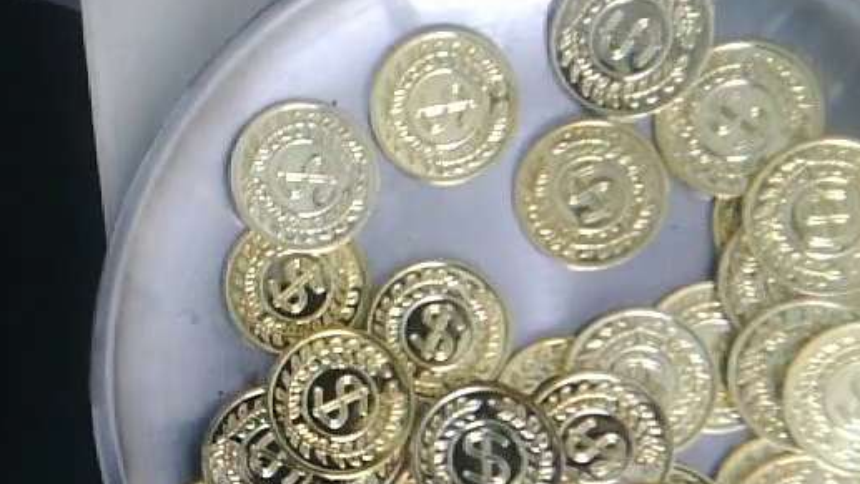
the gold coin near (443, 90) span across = 3 cm
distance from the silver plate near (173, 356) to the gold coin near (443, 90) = 9 cm
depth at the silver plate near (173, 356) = 19 cm
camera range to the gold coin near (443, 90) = 19 cm
